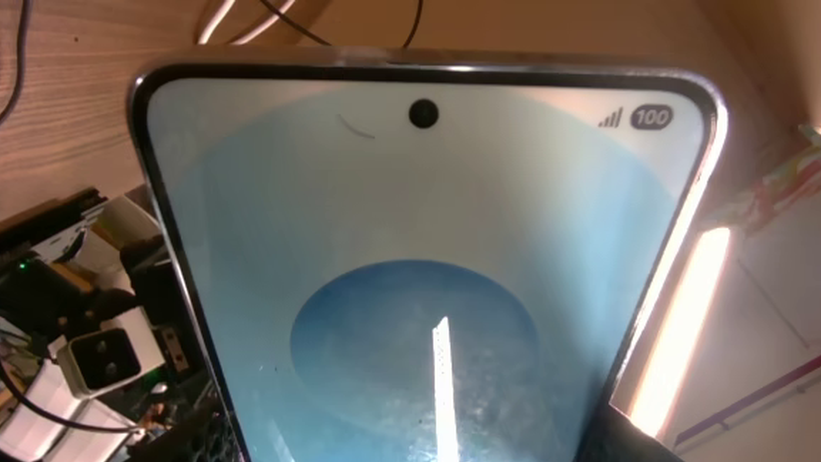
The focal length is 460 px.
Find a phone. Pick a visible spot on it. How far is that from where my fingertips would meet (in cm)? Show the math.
Where the fingertips would meet: at (405, 421), depth ≈ 9.5 cm
Phone: at (426, 204), depth ≈ 6.1 cm
Forward = object depth - fingertip depth = 6.1 - 9.5 = -3.4 cm
Right of the fingertips ≈ 0.3 cm
Down from the fingertips ≈ -4.1 cm
Straight-line distance = √(forward² + right² + down²) = √((-3.4)² + 0.3² + (-4.1)²) = 5.3 cm
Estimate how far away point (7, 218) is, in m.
0.439
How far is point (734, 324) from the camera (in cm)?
229.0
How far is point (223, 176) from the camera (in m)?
0.059
